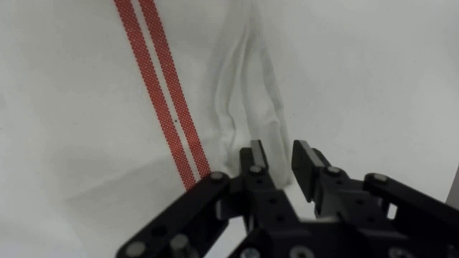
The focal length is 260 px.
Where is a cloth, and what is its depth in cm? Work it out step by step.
Location: (142, 96)
Edges: (21, 138), (273, 75)
Apparent size = √((273 − 21)² + (138 − 75)²) = 260 px
Physical size ≈ 18.8 cm
Depth = focal length × physical size / apparent size = 260 × 18.8 / 260 = 18.8 cm
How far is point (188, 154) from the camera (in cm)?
21.3
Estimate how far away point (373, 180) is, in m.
0.120
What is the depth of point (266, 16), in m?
0.217
